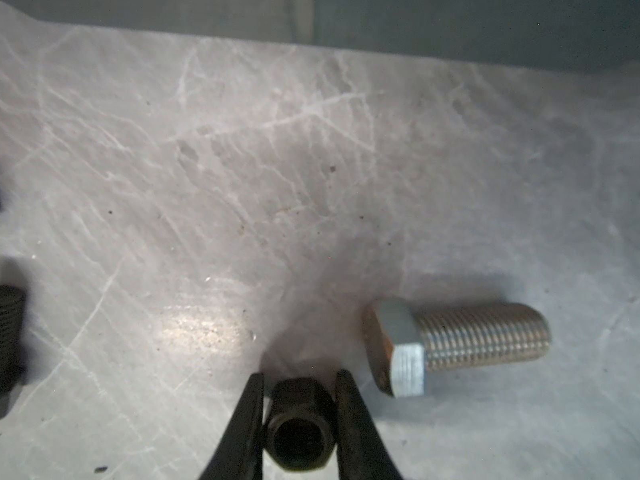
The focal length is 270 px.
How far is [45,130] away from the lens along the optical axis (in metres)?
0.080

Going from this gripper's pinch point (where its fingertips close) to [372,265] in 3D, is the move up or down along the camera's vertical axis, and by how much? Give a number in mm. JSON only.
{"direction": "up", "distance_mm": 40}

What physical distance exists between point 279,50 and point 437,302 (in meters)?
0.089

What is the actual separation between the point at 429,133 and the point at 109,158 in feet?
0.331

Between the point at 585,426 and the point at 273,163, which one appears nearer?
the point at 273,163

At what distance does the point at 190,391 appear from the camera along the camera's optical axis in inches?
3.91

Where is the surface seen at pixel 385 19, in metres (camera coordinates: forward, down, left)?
(0.075, -0.058, -0.018)

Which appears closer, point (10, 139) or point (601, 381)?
point (10, 139)

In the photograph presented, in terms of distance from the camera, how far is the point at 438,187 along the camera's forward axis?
0.086 metres

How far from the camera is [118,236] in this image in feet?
0.285

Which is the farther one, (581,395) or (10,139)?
(581,395)

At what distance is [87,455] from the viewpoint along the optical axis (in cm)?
10.5

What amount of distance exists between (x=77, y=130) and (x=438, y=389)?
14.7 centimetres

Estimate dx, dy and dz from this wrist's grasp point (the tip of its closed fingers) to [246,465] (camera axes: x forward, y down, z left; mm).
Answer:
(-36, -1, 8)

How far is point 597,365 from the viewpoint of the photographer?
0.326 ft

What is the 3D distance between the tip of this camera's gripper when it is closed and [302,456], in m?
0.019

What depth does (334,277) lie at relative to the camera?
91mm

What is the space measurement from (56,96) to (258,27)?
6.7 cm

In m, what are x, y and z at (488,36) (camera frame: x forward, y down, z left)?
(0.077, -0.053, -0.046)

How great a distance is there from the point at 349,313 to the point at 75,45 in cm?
11.7

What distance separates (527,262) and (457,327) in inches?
1.34

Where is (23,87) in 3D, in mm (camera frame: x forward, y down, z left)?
(77, -45, 94)

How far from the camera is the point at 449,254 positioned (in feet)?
0.297

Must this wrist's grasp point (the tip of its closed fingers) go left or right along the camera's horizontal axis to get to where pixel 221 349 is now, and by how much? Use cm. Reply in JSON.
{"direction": "left", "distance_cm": 2.8}

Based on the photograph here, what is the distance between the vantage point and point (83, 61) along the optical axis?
0.076 m
